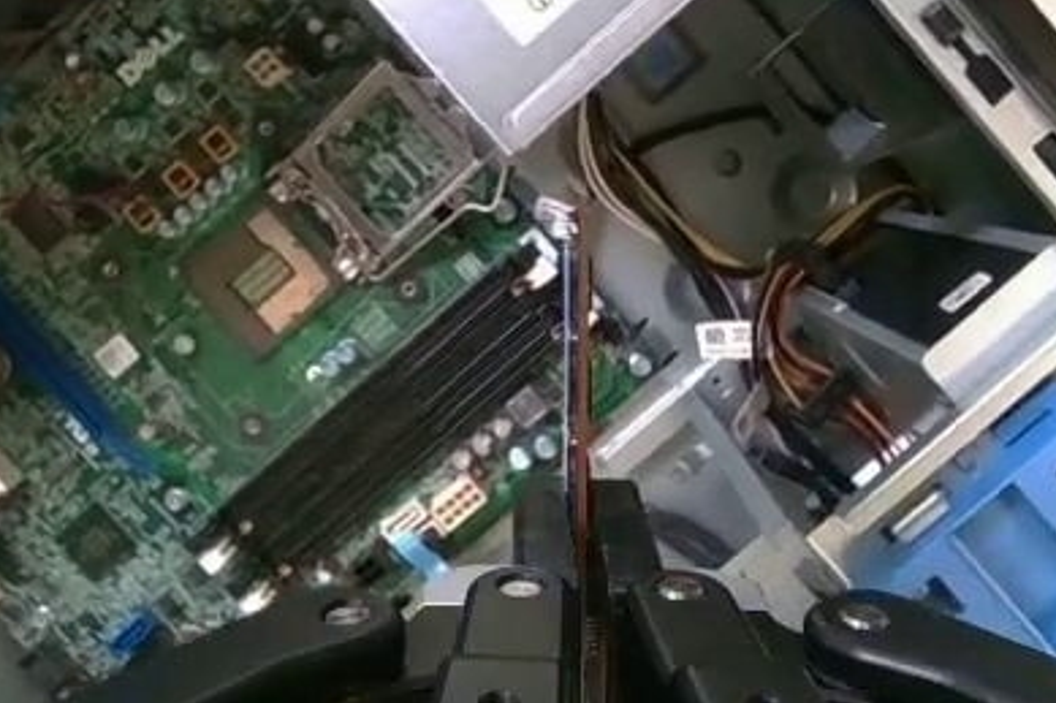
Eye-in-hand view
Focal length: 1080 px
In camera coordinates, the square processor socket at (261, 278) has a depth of 14.9 in.
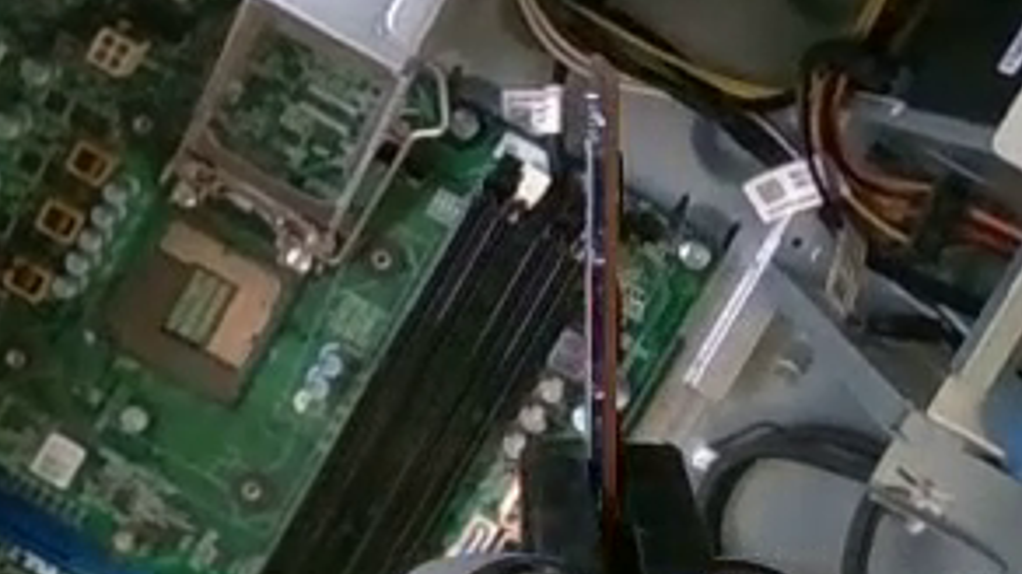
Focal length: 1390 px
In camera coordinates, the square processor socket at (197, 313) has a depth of 15.0 in.
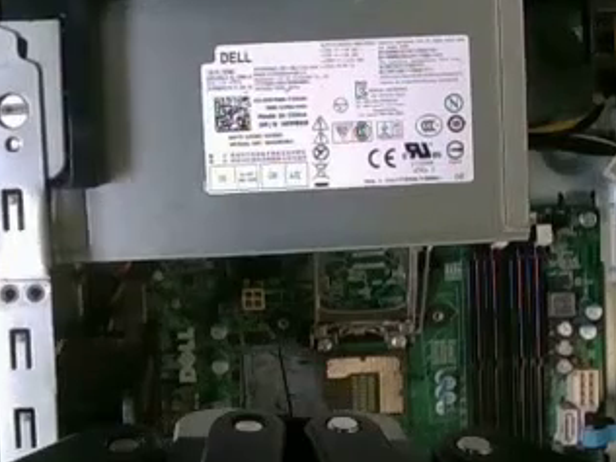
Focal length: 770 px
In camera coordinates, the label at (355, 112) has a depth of 8.8 in.
